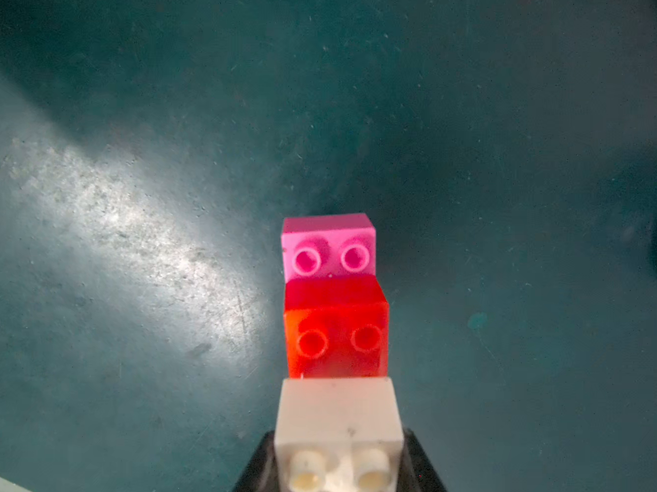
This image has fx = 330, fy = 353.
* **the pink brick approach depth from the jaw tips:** 42 mm
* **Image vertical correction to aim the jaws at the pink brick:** up
